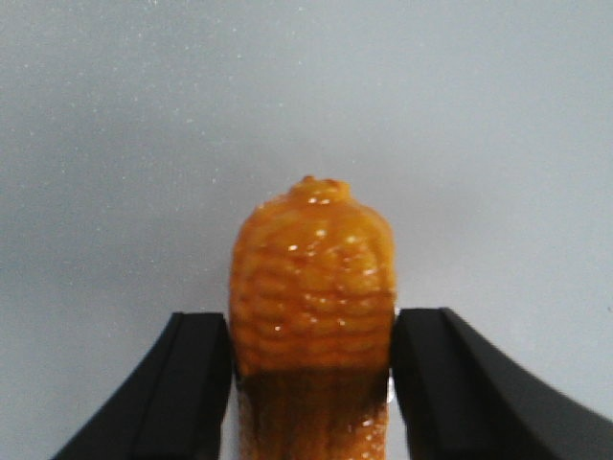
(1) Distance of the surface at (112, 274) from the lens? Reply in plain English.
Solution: I'd estimate 14.3 cm.
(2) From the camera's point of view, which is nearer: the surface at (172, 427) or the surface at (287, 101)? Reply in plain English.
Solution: The surface at (172, 427) is closer to the camera.
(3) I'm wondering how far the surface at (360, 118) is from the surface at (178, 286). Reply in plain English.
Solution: approx 7.5 cm
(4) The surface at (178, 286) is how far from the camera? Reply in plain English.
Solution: Around 14.4 cm.
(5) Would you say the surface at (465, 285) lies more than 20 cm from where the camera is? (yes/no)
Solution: No.
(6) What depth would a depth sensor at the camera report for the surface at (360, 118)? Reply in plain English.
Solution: 14.3 cm or so.
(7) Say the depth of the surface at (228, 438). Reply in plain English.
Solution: 14.5 cm from the camera.
